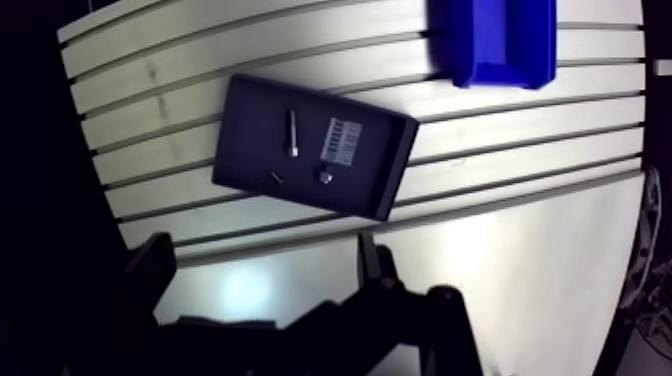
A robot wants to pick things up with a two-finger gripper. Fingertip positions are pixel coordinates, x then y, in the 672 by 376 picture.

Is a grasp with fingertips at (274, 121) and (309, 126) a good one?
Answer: Yes

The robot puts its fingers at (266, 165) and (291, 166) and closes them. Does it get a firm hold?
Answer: No

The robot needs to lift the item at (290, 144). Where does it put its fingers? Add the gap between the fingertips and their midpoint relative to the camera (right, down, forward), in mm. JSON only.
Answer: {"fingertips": [[277, 131], [305, 131]], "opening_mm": 32, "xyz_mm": [-45, -75, 425]}

